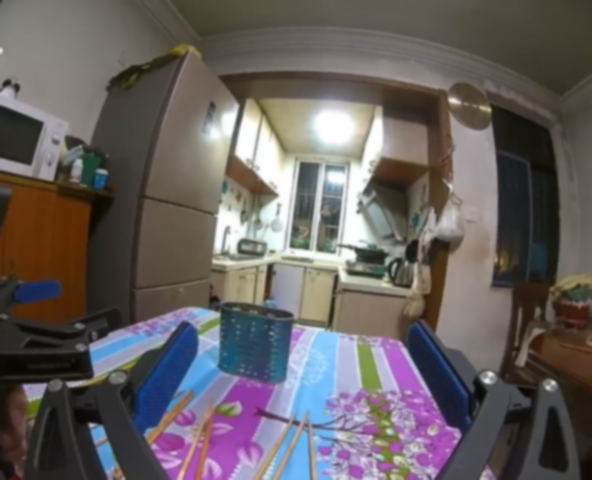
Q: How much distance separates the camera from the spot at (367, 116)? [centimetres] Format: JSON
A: {"answer_cm": 228.3}
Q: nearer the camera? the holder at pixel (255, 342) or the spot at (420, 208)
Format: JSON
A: {"answer": "holder at pixel (255, 342)"}
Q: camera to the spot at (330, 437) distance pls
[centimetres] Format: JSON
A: {"answer_cm": 29.1}
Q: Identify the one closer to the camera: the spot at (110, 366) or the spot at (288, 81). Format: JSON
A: {"answer": "spot at (110, 366)"}
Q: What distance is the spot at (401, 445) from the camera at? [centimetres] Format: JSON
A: {"answer_cm": 26.1}
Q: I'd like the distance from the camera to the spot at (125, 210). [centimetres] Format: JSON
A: {"answer_cm": 86.8}
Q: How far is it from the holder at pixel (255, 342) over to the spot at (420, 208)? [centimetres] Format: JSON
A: {"answer_cm": 179.5}
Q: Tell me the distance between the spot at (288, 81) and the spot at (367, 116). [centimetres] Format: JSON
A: {"answer_cm": 108.9}
